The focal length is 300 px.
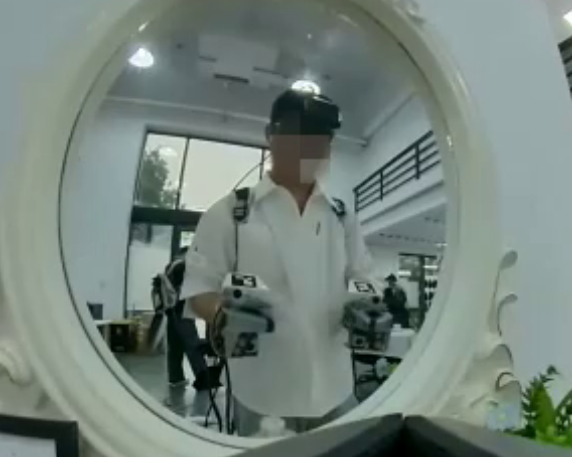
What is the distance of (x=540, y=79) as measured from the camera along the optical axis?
1.664ft

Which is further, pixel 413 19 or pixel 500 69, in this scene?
pixel 500 69

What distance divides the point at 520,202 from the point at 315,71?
38.4 centimetres

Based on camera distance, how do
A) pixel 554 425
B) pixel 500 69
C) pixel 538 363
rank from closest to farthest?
pixel 554 425, pixel 538 363, pixel 500 69

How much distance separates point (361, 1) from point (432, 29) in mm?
112

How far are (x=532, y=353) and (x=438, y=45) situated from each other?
0.507 metres

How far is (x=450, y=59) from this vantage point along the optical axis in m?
0.376

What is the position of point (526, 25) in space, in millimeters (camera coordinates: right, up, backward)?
(561, 566, -550)

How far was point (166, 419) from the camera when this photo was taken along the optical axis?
0.272 meters

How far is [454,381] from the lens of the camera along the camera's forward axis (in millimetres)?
284

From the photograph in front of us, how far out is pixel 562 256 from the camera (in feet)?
1.340

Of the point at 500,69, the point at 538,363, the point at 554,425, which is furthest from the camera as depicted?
the point at 500,69

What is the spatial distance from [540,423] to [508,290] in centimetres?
18.1

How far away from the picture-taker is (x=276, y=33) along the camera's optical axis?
1.298 feet

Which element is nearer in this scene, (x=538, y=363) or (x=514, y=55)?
(x=538, y=363)

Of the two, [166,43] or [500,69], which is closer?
[166,43]

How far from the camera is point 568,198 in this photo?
1.482 feet

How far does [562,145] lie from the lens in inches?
19.03

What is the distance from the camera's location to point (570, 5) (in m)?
2.114

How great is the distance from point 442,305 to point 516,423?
17.0cm

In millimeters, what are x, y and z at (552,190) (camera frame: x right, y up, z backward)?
(500, 91, -433)

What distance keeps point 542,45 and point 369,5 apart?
590mm

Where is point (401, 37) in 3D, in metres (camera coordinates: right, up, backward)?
(0.149, 0.291, -0.396)
